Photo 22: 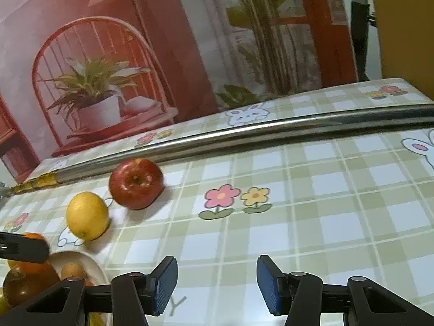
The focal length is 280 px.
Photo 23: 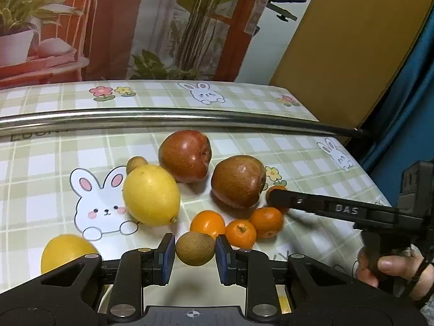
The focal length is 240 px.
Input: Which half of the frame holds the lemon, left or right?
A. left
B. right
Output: A.
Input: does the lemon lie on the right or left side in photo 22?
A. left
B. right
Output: A.
